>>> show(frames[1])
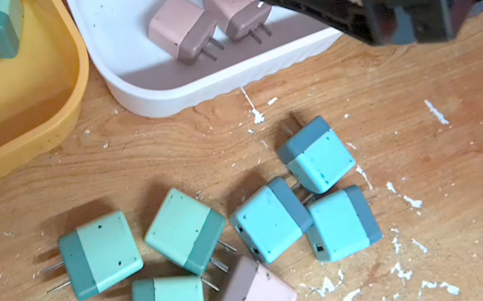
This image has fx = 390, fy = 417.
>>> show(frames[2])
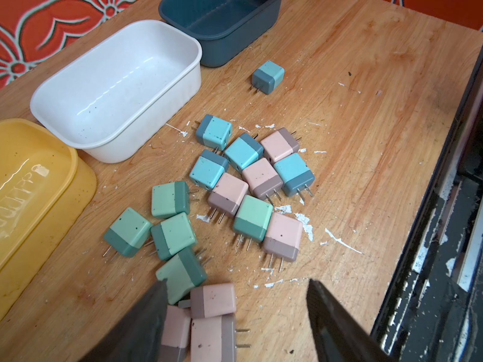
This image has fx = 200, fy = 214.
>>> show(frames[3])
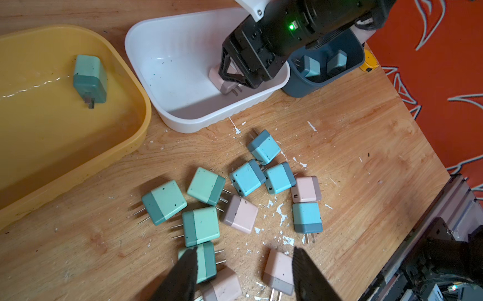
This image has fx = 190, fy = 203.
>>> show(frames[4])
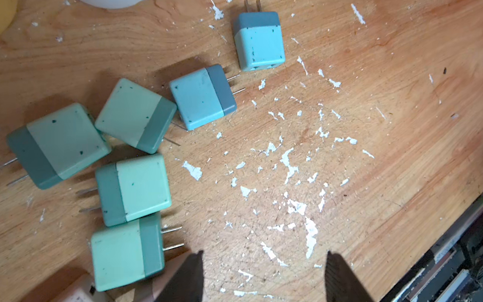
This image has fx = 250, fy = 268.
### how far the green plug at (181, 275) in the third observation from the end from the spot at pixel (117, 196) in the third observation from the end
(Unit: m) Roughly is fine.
about 0.15 meters

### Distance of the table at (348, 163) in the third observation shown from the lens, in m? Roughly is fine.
about 0.41 meters

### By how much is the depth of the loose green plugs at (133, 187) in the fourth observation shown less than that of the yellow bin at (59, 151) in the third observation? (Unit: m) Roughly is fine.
0.05 meters

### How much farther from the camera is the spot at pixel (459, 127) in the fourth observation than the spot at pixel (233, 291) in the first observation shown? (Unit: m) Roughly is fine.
0.08 meters

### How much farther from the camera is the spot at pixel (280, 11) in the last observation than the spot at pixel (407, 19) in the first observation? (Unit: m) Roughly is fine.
0.07 meters

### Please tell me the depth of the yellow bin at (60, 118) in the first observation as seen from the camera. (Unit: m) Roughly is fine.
about 0.22 meters

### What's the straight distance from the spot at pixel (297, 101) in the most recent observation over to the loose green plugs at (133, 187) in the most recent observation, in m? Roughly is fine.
about 0.17 meters

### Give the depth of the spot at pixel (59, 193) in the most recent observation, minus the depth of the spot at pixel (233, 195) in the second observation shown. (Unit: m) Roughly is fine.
-0.06 meters

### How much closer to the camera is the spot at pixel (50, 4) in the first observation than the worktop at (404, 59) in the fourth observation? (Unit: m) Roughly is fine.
0.06 meters

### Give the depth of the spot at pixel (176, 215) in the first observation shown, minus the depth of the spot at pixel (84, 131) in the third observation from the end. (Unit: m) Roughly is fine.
-0.06 meters

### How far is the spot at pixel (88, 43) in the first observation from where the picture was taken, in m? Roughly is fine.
about 0.24 meters

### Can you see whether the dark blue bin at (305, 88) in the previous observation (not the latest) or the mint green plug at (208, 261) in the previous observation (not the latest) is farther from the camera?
the dark blue bin

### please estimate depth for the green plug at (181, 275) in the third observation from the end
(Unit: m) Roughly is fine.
about 0.23 meters

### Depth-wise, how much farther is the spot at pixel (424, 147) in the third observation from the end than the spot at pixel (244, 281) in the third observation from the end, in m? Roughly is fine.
about 0.07 meters

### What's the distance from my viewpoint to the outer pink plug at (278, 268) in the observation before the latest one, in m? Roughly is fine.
about 0.27 meters

